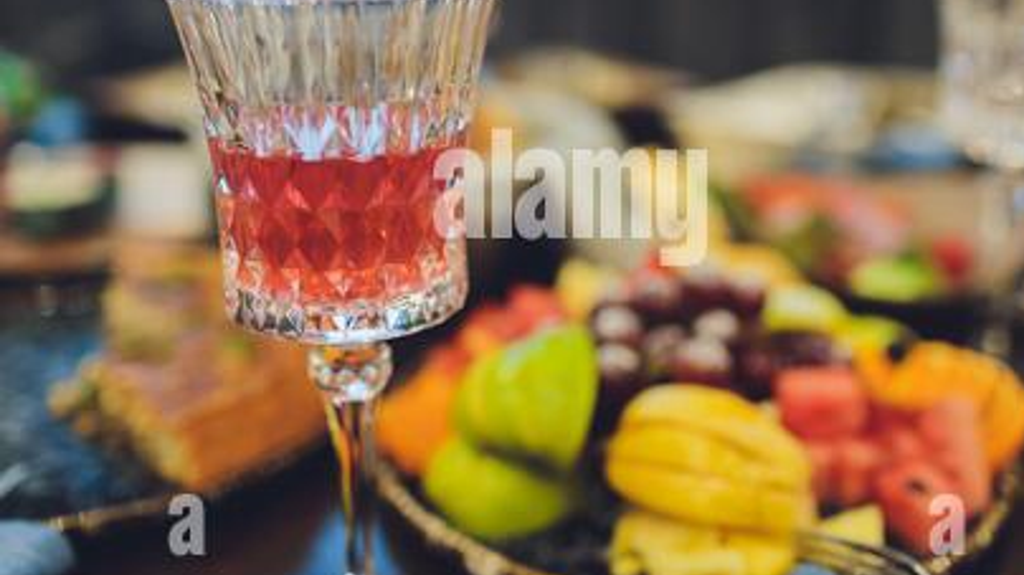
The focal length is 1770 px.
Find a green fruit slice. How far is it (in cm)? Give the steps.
Pixel: (492, 492)
Edge pixels: (427, 474), (566, 512)
Size in pixels = sqrt((566 - 427)^2 + (512 - 474)^2) = 144 px
True size: about 5.0 cm
Distance from the camera = focal length * true size / size in pixels = 1770 * 5.0 / 144 = 61.5 cm
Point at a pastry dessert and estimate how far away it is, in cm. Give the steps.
Pixel: (188, 376)
Edge pixels: (105, 300), (277, 457)
Size in pixels = sqrt((277 - 105)^2 + (457 - 300)^2) = 233 px
True size: about 9.2 cm
Distance from the camera = focal length * true size / size in pixels = 1770 * 9.2 / 233 = 69.9 cm
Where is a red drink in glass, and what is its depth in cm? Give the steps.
Pixel: (335, 226)
Edge pixels: (219, 231), (460, 219)
Size in pixels = sqrt((460 - 219)^2 + (231 - 219)^2) = 241 px
True size: about 7.7 cm
Distance from the camera = focal length * true size / size in pixels = 1770 * 7.7 / 241 = 56.6 cm
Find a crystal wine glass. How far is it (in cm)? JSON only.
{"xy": [340, 168], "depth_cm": 55.8}
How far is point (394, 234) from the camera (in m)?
0.57
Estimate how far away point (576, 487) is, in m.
0.62
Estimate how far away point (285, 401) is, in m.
0.70
